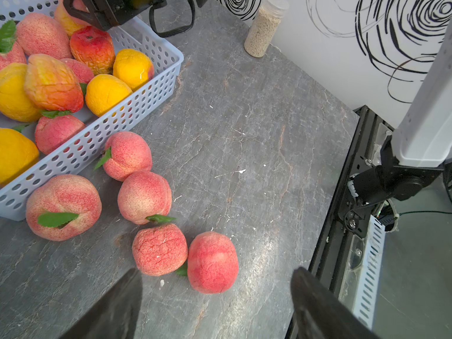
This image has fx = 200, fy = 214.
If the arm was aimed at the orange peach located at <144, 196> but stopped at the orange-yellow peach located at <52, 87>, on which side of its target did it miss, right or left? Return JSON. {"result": "left"}
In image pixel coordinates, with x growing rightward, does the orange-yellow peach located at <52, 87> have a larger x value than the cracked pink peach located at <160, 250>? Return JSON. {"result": "no"}
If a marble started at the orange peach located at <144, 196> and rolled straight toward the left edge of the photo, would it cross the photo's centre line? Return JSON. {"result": "no"}
